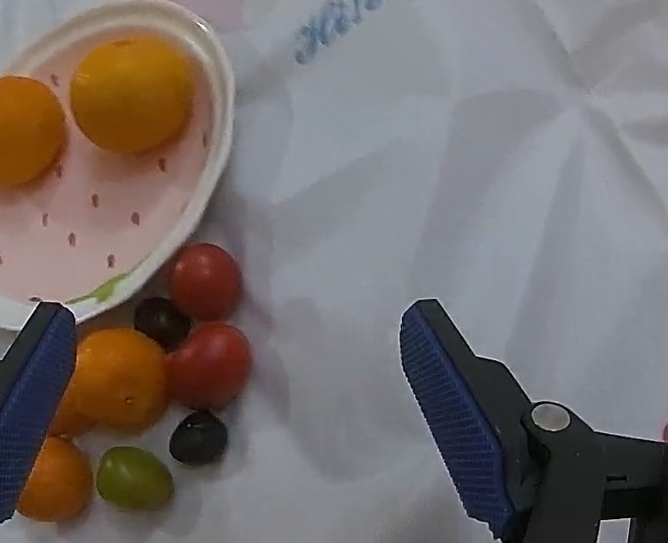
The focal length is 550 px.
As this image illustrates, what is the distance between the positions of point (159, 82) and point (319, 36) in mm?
79

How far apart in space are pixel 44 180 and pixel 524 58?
0.867 ft

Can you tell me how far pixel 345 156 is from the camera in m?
0.217

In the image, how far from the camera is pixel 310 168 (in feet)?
0.735

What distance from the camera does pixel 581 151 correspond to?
0.643 feet

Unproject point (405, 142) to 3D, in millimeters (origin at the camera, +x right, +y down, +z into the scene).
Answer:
(28, -49, 206)

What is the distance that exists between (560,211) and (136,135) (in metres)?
0.191

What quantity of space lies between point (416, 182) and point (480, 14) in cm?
8.5

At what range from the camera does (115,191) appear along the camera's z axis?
26.9 cm

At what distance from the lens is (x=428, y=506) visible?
0.169 metres

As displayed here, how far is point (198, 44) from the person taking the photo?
25.5 centimetres

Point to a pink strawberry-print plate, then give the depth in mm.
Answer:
(206,181), 229 mm

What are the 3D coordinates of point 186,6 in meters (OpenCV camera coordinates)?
(-0.081, -0.149, 0.276)

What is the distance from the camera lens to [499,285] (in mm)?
187

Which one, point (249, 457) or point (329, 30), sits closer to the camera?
point (249, 457)

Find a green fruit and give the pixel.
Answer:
(132, 477)

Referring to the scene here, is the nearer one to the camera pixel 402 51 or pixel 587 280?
pixel 587 280

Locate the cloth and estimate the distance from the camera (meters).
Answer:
(615, 154), 0.189 meters

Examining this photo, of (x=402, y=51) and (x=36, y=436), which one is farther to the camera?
(x=402, y=51)

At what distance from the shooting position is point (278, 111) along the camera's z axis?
0.239 metres
